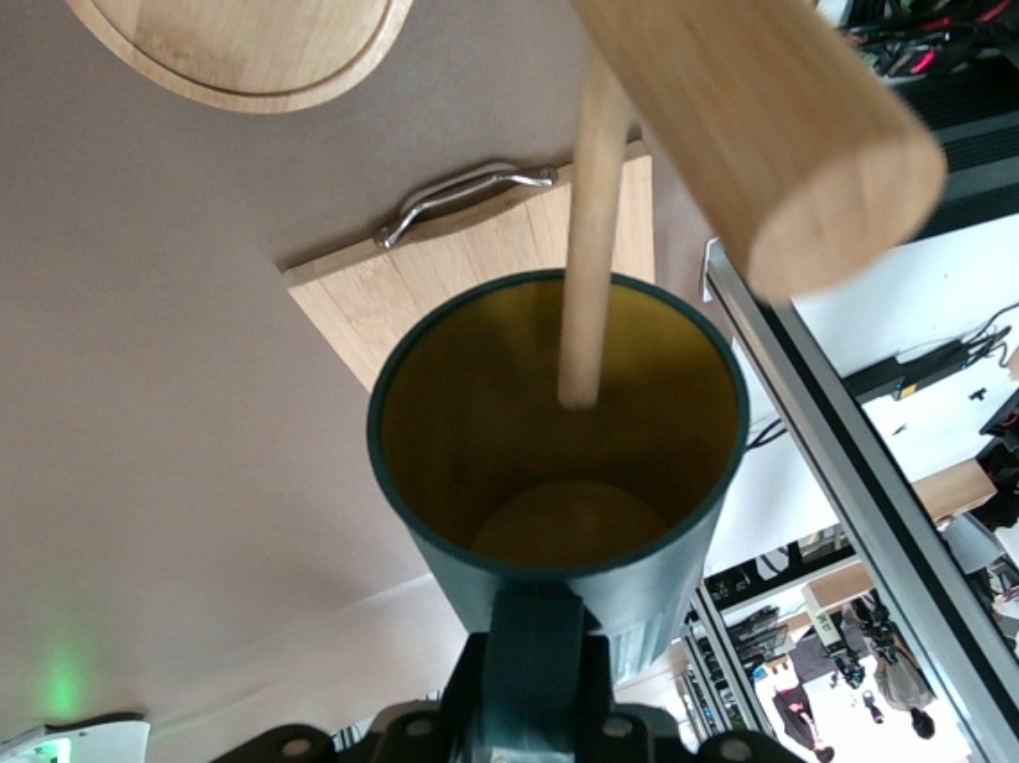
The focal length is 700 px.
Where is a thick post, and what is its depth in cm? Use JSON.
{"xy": [763, 137], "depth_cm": 7.3}
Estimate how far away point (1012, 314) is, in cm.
94.3
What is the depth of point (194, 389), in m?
0.485
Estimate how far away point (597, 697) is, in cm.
13.1
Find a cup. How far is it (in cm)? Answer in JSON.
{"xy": [557, 450], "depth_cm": 21.2}
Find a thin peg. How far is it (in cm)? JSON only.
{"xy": [595, 233], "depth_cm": 13.2}
